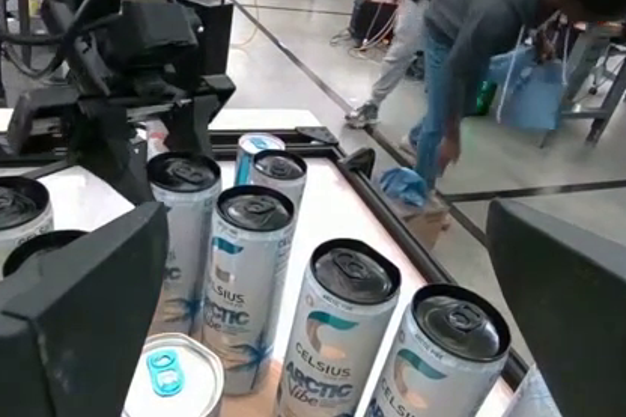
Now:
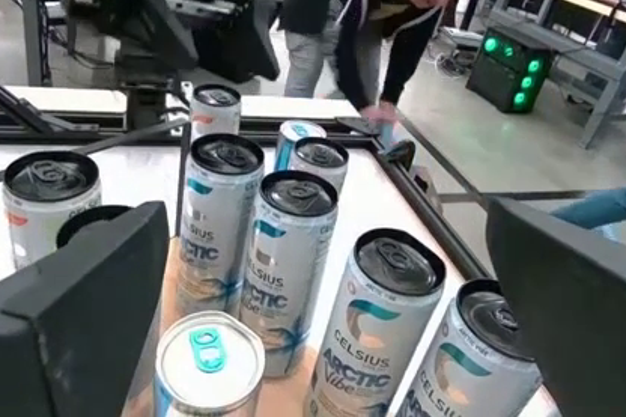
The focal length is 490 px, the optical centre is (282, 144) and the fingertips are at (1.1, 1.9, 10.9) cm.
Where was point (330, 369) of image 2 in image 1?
[293, 382]
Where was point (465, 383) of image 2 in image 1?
[423, 387]
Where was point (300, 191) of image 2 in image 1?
[256, 206]
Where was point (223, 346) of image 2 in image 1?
[181, 368]
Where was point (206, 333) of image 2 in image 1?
[164, 355]
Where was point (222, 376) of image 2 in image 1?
[180, 399]
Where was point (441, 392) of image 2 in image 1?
[401, 398]
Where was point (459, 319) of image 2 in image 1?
[414, 325]
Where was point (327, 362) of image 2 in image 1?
[290, 375]
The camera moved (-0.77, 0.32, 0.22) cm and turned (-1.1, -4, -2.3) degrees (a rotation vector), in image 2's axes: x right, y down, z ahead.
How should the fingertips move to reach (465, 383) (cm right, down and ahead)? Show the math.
Match in image 1: (423, 387)
Lens distortion: small
Without the rotation = (423, 387) rotated by (1.1, 4, 2.3) degrees = (449, 387)
Disparity in x = 449 - 465 = -16 px
Pixels from centre = 449 - 282 = 167 px
Depth = (focal length * move right - pixels from centre * move ahead) / disparity = (490 * (-0.77) - 167 * 0.22) / (-16) = (-377.3 - 36.74) / (-16) = -414.04 / (-16) = 25.9 cm
Right of the camera: about 9.8 cm
Down from the camera: about 12.8 cm
Offset = (right, down, depth) - fingertips = (9.8, 12.8, 25.9) - (1.1, 1.9, 10.9) = (8.7, 10.9, 15.0) cm
Between the fingers? no
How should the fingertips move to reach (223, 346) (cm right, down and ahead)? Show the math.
Match in image 1: (181, 368)
Lens distortion: small
Without the rotation = (181, 368) rotated by (1.1, 4, 2.3) degrees = (208, 351)
Disparity in x = 208 - 223 = -15 px
Pixels from centre = 208 - 282 = -74 px
Depth = (focal length * move right - pixels from centre * move ahead) / disparity = (490 * (-0.77) - (-74) * 0.22) / (-15) = (-377.3 - (-16.28)) / (-15) = -361.02 / (-15) = 24.1 cm
Right of the camera = (x - centre x) * depth / focal length = (223 - 282) * 24.1 / 490 = -2.9 cm
Down from the camera = (y - centre y) * depth / focal length = (346 - 144) * 24.1 / 490 = 9.9 cm
Offset = (right, down, depth) - fingertips = (-2.9, 9.9, 24.1) - (1.1, 1.9, 10.9) = (-4.0, 8.0, 13.2) cm
Between the fingers? no
